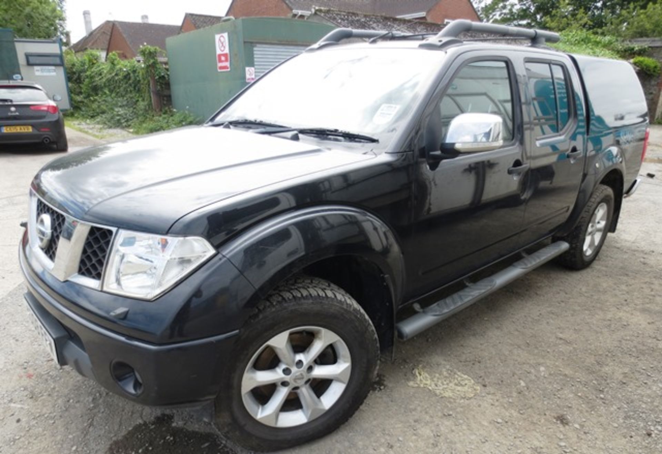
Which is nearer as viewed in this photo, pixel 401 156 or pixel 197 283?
pixel 197 283

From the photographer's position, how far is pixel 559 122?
343 centimetres

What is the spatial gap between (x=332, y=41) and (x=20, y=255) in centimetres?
250

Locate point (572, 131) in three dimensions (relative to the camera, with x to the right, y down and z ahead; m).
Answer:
(1.78, -0.70, 3.51)

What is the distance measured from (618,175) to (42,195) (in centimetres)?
447

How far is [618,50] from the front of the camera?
1750 cm

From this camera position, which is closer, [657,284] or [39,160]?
[657,284]

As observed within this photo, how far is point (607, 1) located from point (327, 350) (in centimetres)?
3448

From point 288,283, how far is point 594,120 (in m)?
3.07

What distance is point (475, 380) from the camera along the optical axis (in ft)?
9.02

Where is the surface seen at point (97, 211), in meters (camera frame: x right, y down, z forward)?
(-0.91, -0.06, 1.84)

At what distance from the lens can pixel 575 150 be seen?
11.6 feet

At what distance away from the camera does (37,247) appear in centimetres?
220

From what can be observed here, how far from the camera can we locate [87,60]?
20.3m

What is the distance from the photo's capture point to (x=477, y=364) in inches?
114

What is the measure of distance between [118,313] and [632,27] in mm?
28032

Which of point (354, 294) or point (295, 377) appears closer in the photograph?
point (295, 377)

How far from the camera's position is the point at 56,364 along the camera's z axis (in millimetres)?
2811

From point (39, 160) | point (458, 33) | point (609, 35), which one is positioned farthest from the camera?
point (609, 35)

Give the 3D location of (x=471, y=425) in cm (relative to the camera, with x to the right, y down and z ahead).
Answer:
(71, 100, 239)

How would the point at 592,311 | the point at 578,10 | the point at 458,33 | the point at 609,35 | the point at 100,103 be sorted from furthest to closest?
the point at 578,10 > the point at 609,35 > the point at 100,103 > the point at 592,311 > the point at 458,33

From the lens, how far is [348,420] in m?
2.37

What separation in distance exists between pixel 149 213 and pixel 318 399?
114cm
